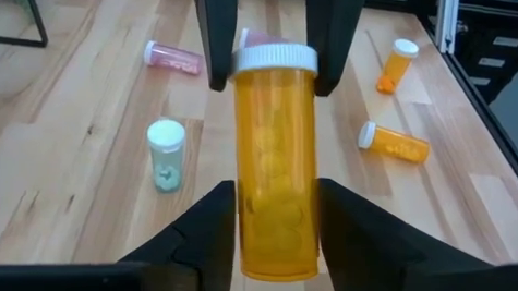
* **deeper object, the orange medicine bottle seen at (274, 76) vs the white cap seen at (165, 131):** the white cap
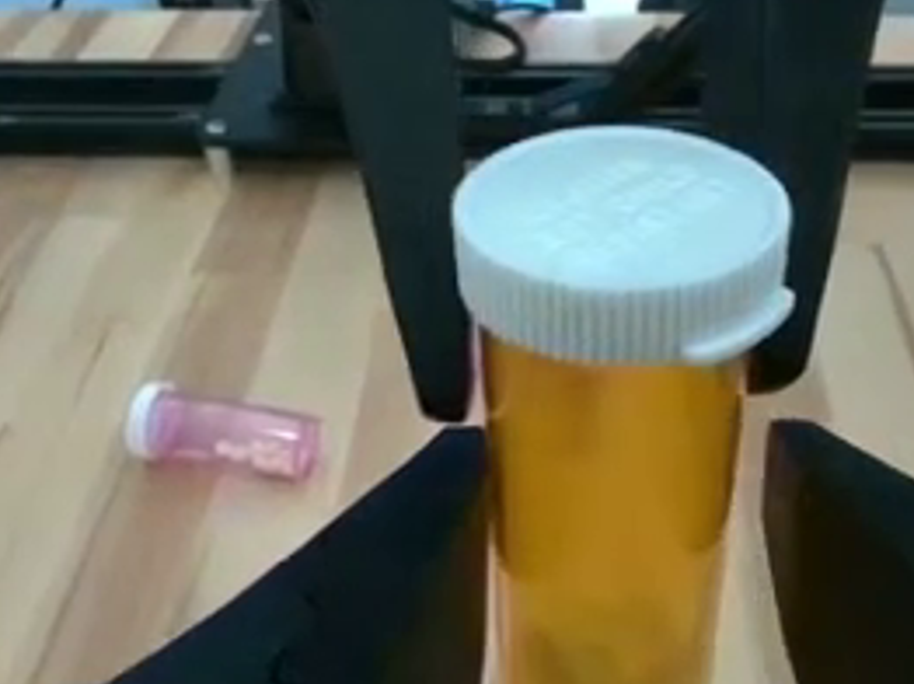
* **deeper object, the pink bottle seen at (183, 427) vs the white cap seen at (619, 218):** the pink bottle
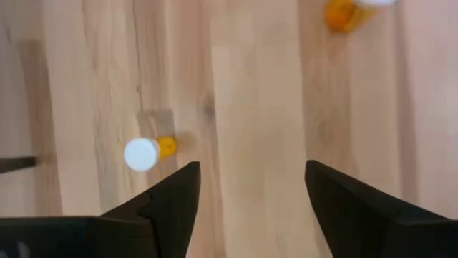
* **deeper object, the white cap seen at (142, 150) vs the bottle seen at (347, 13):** the bottle
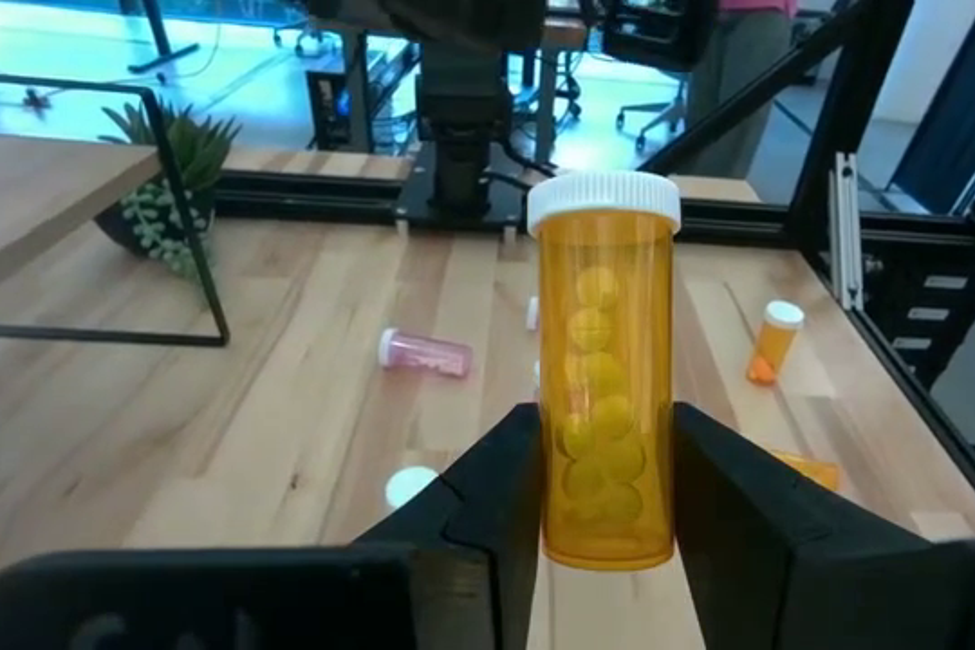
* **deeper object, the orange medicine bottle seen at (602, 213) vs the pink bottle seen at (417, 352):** the pink bottle
